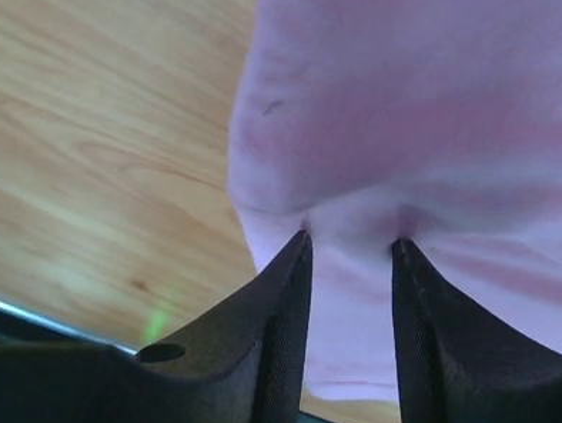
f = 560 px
**Question:** Sideways distance, fingertips to the pink cloth located at (524, 63) in mm? No need to be exact. Just the number. Positive means right.
**Answer:** 30

